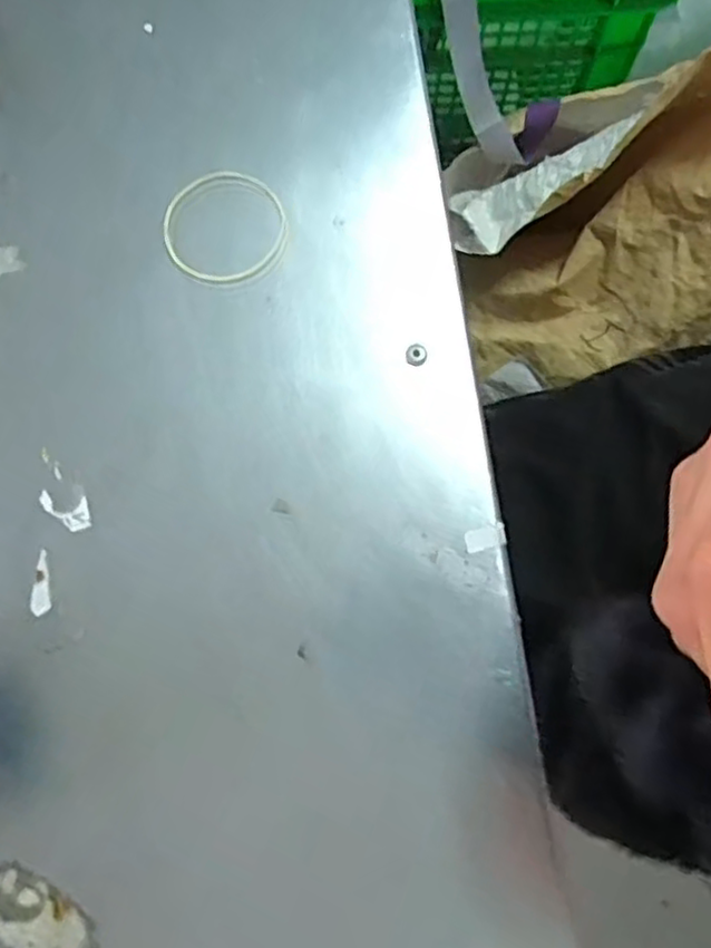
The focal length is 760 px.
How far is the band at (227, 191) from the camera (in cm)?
34.6
